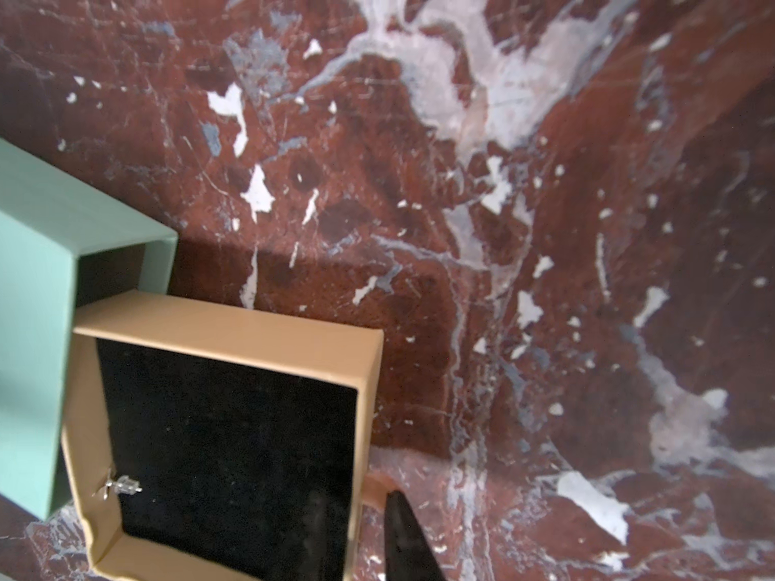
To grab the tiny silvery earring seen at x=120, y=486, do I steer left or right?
Left.
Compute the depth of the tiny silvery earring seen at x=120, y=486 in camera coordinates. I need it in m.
0.116 m.
